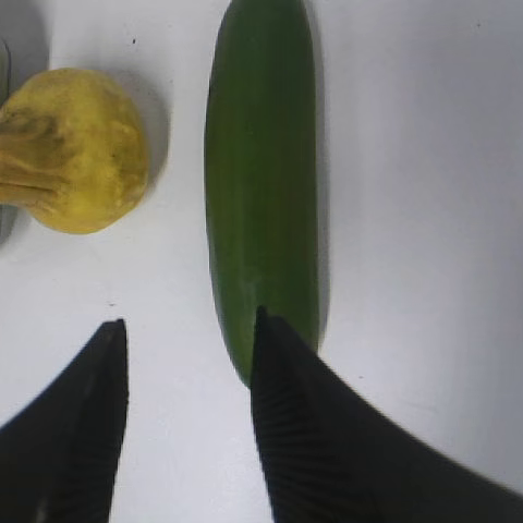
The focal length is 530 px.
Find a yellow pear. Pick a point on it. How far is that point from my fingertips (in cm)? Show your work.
Where the fingertips would meet: at (189, 353), depth: about 12.1 cm
Yellow pear: at (64, 157), depth: about 21.4 cm
Forward = object depth - fingertip depth = 21.4 - 12.1 = 9.3 cm
Right of the fingertips: about -5.0 cm
Down from the fingertips: about -5.9 cm
Straight-line distance = sqrt(forward^2 + right^2 + down^2) = sqrt(9.3^2 + (-5.0)^2 + (-5.9)^2) = 12.1 cm
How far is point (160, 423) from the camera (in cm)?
26.9
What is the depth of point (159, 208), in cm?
26.8
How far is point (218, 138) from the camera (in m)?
0.22
